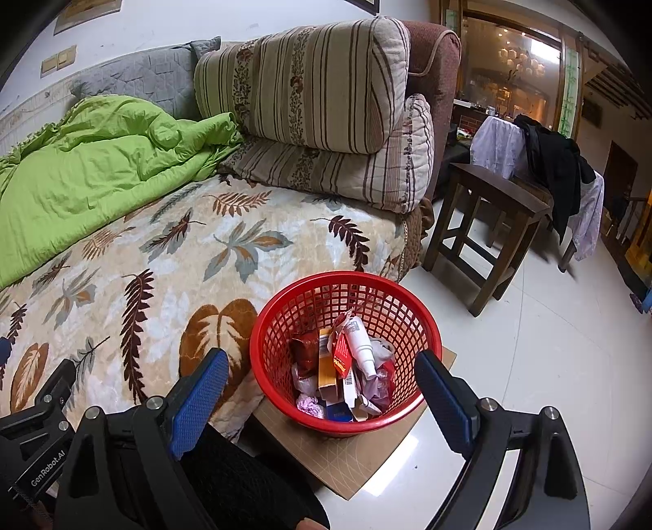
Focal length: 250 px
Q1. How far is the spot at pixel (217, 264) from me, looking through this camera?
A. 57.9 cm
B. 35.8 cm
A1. B

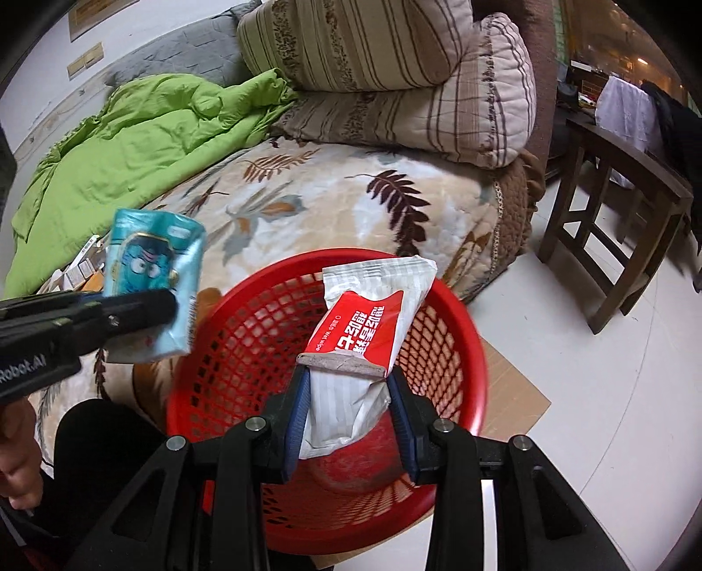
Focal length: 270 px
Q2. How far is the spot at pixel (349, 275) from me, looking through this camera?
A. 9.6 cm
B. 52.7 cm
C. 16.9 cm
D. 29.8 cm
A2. C

